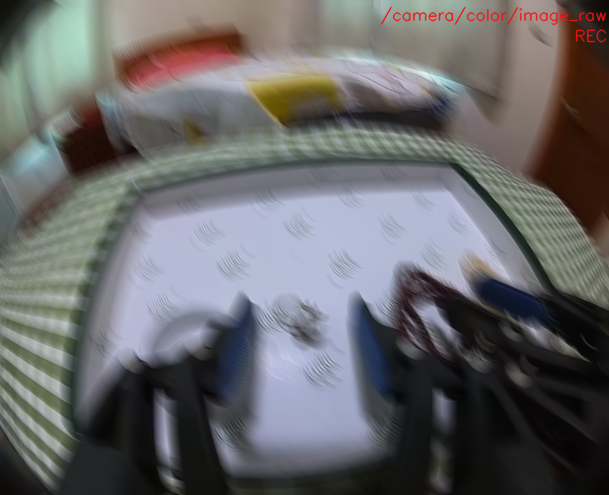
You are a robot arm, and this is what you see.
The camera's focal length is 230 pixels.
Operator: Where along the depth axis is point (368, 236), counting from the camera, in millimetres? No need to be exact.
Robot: 175
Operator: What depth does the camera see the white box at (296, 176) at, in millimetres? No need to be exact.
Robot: 201
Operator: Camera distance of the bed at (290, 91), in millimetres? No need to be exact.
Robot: 357
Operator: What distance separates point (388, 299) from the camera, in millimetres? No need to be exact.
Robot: 139
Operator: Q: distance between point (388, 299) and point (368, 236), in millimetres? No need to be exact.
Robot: 55
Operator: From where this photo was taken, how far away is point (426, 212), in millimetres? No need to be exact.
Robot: 196
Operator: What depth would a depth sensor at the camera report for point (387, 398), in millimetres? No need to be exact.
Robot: 61
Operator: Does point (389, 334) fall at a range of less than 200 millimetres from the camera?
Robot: yes
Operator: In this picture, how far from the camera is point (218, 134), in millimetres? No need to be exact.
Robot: 415
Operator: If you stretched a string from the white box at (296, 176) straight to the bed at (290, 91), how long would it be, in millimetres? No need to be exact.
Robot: 268
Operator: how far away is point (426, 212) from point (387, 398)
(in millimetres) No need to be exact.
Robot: 179
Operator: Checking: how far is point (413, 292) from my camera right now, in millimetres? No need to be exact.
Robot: 132
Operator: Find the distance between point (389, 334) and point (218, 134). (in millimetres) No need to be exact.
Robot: 471
